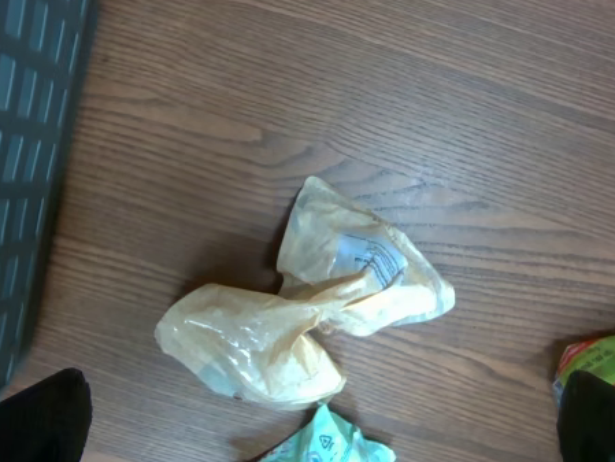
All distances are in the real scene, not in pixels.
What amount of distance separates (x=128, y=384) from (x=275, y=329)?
0.154m

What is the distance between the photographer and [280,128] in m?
0.344

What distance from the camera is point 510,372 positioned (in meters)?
0.364

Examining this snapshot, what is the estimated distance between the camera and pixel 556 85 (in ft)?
1.141

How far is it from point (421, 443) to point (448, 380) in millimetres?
59

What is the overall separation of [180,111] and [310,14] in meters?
0.123

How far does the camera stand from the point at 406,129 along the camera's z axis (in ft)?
1.139

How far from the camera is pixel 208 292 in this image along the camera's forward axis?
303mm

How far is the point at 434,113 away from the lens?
1.138ft

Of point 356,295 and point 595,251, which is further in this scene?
point 595,251

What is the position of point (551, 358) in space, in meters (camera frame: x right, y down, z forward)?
(0.205, 0.107, 0.364)

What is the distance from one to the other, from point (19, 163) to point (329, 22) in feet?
0.767

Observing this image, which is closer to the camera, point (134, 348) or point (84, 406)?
point (84, 406)

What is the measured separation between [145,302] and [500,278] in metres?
0.285

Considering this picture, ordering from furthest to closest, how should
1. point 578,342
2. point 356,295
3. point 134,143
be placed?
point 578,342
point 134,143
point 356,295

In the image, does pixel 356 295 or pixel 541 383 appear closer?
pixel 356 295

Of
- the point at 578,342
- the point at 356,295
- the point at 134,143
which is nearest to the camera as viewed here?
the point at 356,295

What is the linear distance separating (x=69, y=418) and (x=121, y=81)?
0.309m

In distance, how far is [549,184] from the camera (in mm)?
353

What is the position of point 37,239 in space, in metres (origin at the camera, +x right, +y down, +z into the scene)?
(-0.190, 0.006, 0.316)

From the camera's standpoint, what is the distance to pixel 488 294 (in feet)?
1.176

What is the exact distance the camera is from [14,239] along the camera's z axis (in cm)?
28.0

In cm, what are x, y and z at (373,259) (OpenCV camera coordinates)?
(4.5, 2.0, 30.2)
